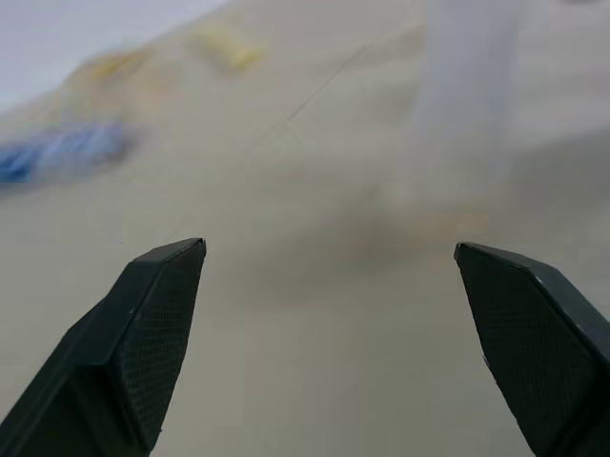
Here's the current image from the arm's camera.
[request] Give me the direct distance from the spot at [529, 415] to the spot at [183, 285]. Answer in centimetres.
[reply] Straight-line distance, the spot at [529, 415] to the spot at [183, 285]: 7.6 centimetres.
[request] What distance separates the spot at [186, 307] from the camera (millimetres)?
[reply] From the viewpoint of this photo, the spot at [186, 307] is 86 millimetres away.
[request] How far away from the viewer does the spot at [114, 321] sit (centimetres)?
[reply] Measured from the camera, the spot at [114, 321] is 6.1 centimetres away.
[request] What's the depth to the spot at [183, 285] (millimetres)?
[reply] The range from the camera to the spot at [183, 285] is 84 millimetres.
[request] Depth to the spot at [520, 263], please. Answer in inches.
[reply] Along the camera's viewing axis, the spot at [520, 263] is 3.0 inches out.
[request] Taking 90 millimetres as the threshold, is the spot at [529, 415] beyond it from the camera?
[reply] no
